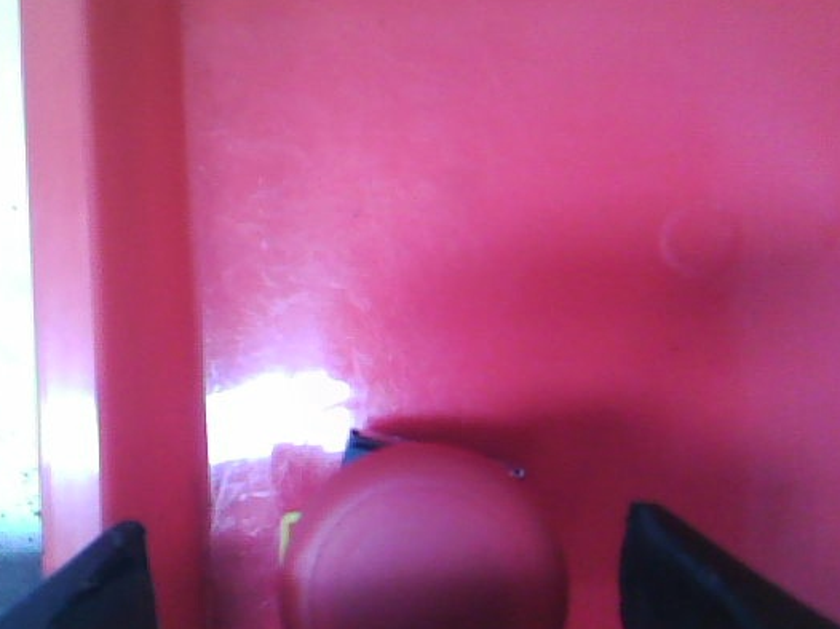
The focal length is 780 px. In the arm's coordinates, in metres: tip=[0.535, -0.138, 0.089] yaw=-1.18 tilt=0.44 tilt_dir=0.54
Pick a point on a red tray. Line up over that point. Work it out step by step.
Red tray: at (570, 238)
Spot straight below the gripper: (400, 575)
Offset right in the picture ≈ 0.037 m
Offset up in the picture ≈ 0.063 m
Picture right, in the arm's axes = (cos(yaw), sin(yaw)) = (cos(-1.18), sin(-1.18)) = (0.381, -0.925)
Picture up, in the arm's axes = (-sin(yaw), cos(yaw)) = (0.925, 0.381)
Move = offset right * picture right + offset up * picture up = 0.037 * (0.381, -0.925) + 0.063 * (0.925, 0.381) = (0.072, -0.010) m
Target = tip + move = (0.535, -0.138) + (0.072, -0.010) = (0.607, -0.148) m
Length of the move = sqrt(0.072^2 + (-0.010)^2) = 0.073 m
Lined up already (within 0.02 m)? 0.073 >= 0.02, so no
